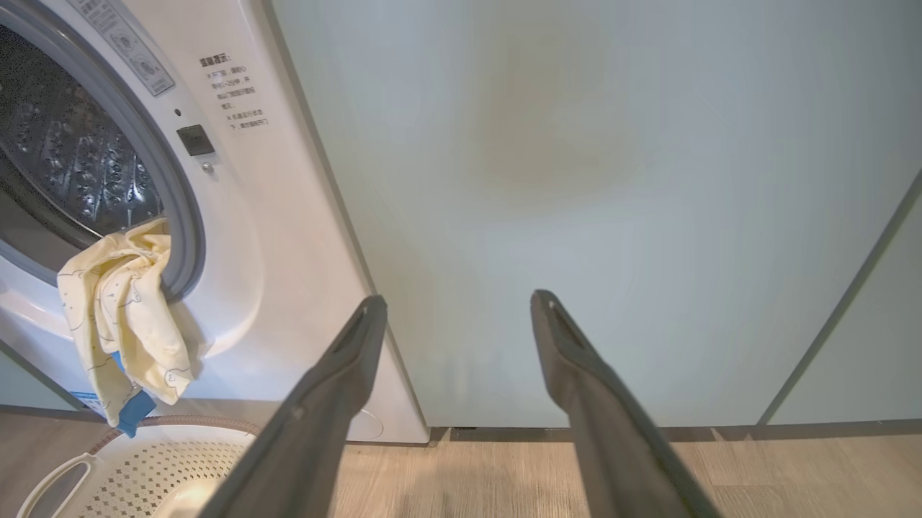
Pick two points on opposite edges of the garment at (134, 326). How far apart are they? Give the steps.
Physical size ~ 21.0 cm
Opposite edges: (105, 236), (158, 397)
Size in the image = sqrt((158 - 105)**2 + (397 - 236)**2) = 169 px
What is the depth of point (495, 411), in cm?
44.1
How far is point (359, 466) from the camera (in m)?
0.533
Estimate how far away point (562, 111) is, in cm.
22.1
